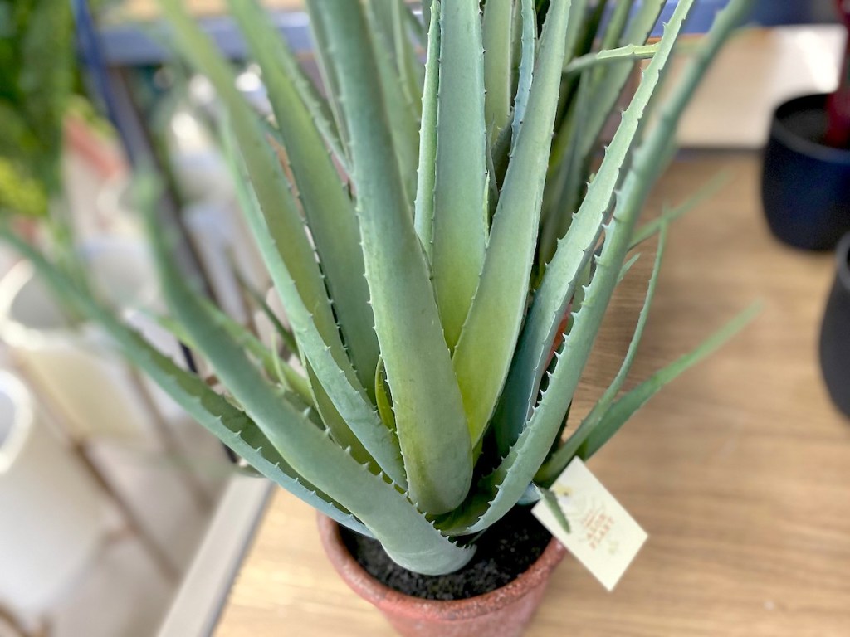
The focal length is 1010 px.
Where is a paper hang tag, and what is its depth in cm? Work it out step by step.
Location: (591, 524)
Endpoints: (559, 476), (625, 571)
Span in pixels = sqrt((625 - 559)**2 + (571 - 476)**2) = 116 px
Real span ~ 7.6 cm
Distance = focal length * real span / span in pixels = 1010 * 7.6 / 116 = 66.2 cm
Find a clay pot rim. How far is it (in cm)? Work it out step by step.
Location: (425, 605)
Endpoints: (337, 571), (544, 581)
Span in pixels = sqrt((544 - 337)**2 + (581 - 571)**2) = 207 px
Real span ~ 12.9 cm
Distance = focal length * real span / span in pixels = 1010 * 12.9 / 207 = 62.9 cm
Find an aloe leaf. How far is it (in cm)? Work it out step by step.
Location: (311, 440)
Endpoints: (151, 212), (437, 572)
Span in pixels = sqrt((437 - 151)**2 + (572 - 212)**2) = 460 px
Real span ~ 22.7 cm
Distance = focal length * real span / span in pixels = 1010 * 22.7 / 460 = 49.8 cm
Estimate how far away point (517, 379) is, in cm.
60.8
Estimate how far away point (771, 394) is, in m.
0.874
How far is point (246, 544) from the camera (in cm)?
83.7
